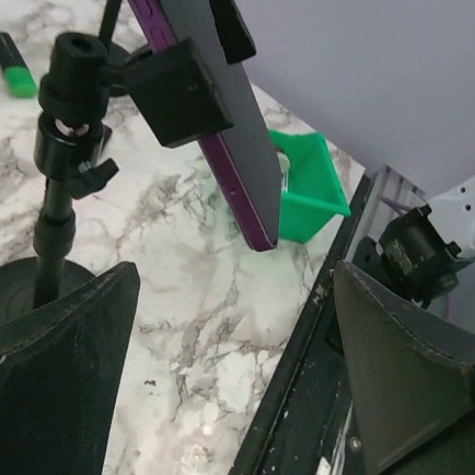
* **gripper advance to level with the purple phone at (172, 15):** 0.041m
* **TCP lateral offset to the purple phone at (172, 15):** 0.017m left
* **the green marker at (16, 74) from gripper fingertips:** 0.447m
